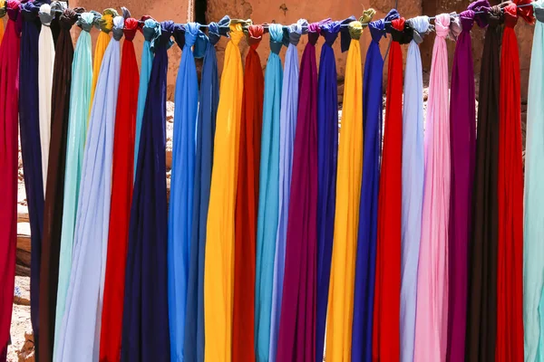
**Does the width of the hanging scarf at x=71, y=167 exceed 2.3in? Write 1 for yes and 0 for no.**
1

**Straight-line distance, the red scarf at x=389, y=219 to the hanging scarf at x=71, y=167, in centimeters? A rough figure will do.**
That's roughly 134cm.

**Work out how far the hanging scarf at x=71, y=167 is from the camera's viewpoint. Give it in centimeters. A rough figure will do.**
Looks like 337cm.

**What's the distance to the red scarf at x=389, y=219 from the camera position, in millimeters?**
3156mm from the camera.

